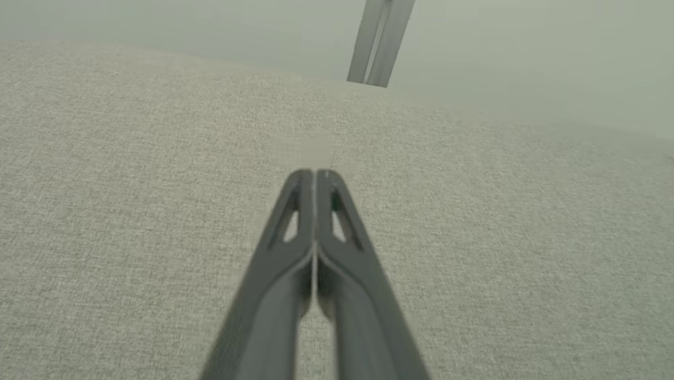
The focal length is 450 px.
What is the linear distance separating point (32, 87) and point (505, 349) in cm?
38.8

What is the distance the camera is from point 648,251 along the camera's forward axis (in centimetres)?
34.8

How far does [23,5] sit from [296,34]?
46.9 centimetres

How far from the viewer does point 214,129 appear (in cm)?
34.1

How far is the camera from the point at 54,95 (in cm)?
33.5

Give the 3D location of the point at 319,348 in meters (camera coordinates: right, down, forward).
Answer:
(-0.008, 0.076, 0.222)

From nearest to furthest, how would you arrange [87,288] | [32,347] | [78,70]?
[32,347] → [87,288] → [78,70]

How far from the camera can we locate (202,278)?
234mm

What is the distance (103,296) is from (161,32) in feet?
2.156

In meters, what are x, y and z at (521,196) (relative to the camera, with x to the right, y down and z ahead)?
(0.144, 0.004, 0.365)

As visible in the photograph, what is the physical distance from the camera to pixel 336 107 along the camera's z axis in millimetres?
427

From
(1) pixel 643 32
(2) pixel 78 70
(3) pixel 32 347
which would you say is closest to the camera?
(3) pixel 32 347

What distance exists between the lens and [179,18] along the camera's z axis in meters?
0.738

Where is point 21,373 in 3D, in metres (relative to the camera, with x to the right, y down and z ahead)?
(-0.132, 0.077, 0.180)

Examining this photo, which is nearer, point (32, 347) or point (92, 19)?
point (32, 347)

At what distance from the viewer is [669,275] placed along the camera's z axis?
0.332 meters

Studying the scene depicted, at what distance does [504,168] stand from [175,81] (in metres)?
0.303

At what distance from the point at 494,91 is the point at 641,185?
46.7 centimetres

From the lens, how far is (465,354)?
0.241m

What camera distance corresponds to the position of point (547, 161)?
1.419 feet

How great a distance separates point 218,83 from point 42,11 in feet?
1.727

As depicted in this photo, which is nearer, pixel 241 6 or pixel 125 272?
pixel 125 272

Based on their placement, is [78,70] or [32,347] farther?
[78,70]
